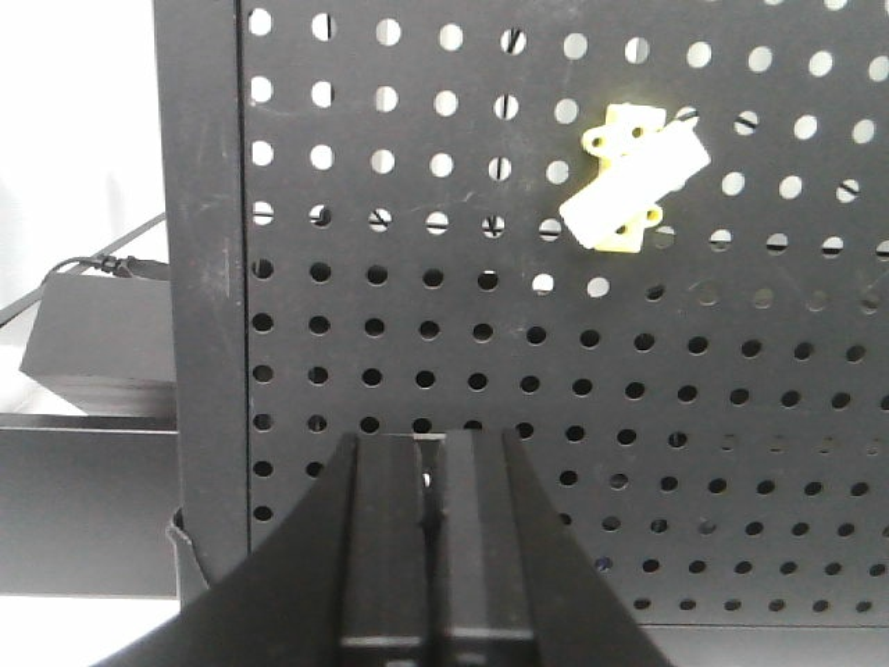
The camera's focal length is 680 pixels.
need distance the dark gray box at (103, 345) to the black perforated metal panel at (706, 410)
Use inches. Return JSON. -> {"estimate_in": 7.7}
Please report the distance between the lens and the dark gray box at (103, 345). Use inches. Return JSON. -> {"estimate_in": 9.2}
